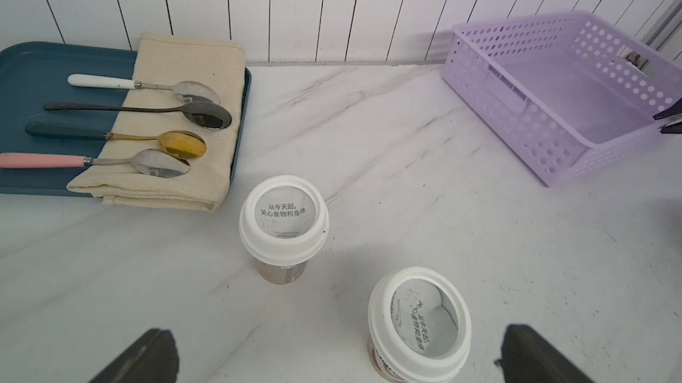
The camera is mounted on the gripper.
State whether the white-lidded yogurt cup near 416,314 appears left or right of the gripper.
right
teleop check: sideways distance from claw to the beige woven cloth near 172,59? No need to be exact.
20 cm to the left
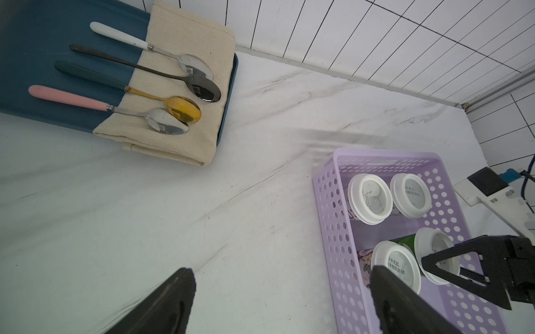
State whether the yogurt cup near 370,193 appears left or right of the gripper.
right
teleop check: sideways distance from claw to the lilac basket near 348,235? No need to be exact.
9 cm to the right
